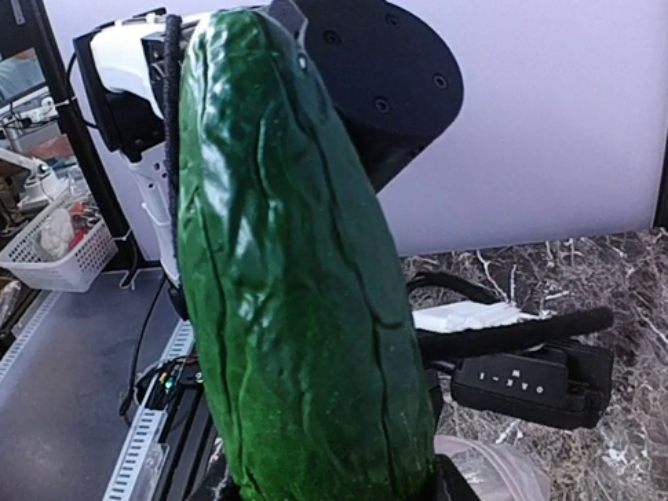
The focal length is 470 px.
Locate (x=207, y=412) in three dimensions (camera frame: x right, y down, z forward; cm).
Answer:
(-16.4, 21.1, 57.5)

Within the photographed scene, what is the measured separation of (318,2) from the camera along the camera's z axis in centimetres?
13.7

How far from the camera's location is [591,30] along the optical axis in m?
0.574

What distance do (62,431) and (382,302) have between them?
686mm

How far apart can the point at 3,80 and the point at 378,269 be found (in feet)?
5.019

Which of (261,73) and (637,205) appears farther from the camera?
(637,205)

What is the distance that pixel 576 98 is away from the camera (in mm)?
638

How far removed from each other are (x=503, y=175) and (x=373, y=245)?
2.339ft

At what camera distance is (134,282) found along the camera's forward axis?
2.794 feet

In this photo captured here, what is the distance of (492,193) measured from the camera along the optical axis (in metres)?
0.746

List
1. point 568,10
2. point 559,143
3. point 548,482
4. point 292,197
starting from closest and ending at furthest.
1. point 292,197
2. point 548,482
3. point 568,10
4. point 559,143

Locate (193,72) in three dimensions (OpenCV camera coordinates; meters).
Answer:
(-0.024, -0.031, 0.075)

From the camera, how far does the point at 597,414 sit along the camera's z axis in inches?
5.02

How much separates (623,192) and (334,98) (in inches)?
30.62

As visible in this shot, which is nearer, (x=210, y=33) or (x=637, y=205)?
(x=210, y=33)

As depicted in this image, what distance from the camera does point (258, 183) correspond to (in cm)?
6.9

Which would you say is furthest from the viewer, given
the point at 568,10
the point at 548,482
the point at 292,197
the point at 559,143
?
the point at 559,143

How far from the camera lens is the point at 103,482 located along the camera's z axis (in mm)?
496

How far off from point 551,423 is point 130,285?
85.2 cm

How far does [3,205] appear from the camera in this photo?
10.308 ft

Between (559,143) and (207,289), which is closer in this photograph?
(207,289)

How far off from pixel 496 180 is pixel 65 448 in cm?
77.0

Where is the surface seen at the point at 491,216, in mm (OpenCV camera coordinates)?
(267, -56, 772)
